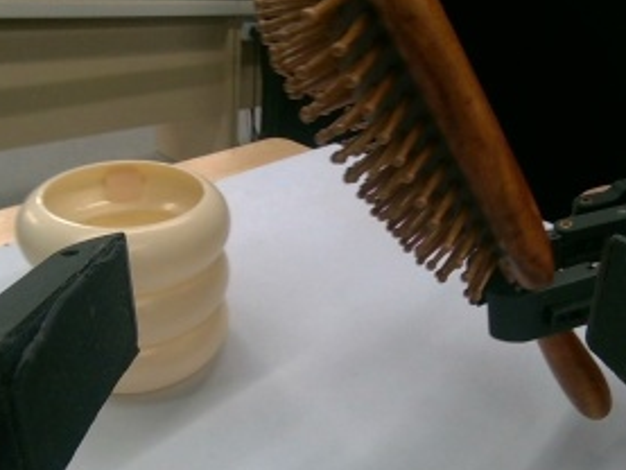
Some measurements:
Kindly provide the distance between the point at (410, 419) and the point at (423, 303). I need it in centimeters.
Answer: 10.7 centimeters
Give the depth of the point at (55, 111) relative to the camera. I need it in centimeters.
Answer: 145.7 centimeters
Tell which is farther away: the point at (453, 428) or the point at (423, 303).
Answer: The point at (423, 303)
